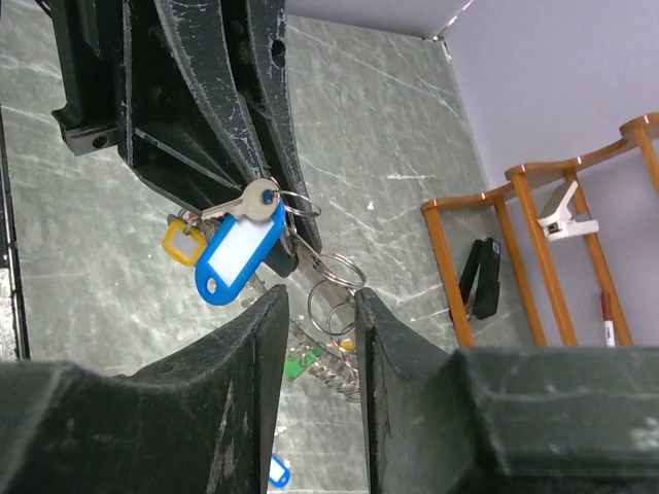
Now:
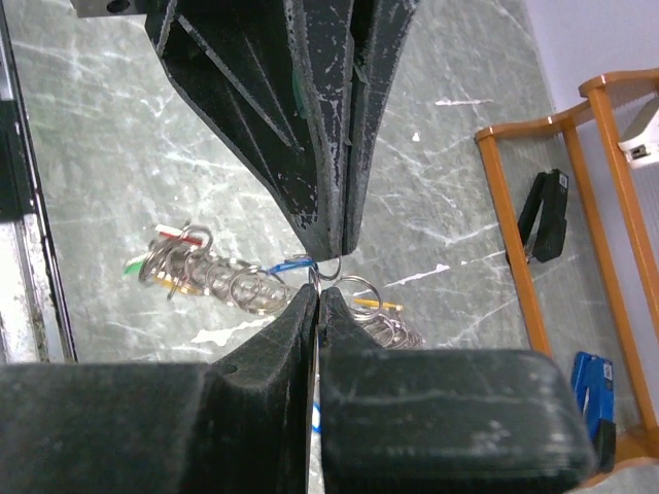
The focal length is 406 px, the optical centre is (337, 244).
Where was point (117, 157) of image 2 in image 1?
[95, 216]
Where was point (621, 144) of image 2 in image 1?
[539, 221]
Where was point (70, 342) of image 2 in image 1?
hidden
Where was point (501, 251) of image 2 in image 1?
[445, 309]
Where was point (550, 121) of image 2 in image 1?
[483, 197]
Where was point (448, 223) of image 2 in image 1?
[398, 283]
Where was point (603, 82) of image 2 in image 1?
[523, 170]
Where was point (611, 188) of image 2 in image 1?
[535, 255]
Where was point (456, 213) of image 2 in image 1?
[406, 274]
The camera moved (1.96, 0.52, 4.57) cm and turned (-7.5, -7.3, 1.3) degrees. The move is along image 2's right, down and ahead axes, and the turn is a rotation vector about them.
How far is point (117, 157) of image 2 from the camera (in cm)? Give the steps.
Same point in image 1: (95, 216)
Lens distortion: small
Without the rotation = (95, 216) rotated by (7.5, 7.3, -1.3) degrees = (156, 170)
Parallax in x = 156 - 117 = 39 px
Pixels from centre = 156 - 337 = -181 px
Depth = (focal length * move right - pixels from centre * move ahead) / parallax = (406 * 1.96 - (-181) * 4.57) / 39 = (795.76 - (-827.17)) / 39 = 1622.93 / 39 = 41.6 cm
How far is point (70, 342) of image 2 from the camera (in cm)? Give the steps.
Same point in image 1: hidden, so can't triangulate
Estimated depth ~ 37.8 cm
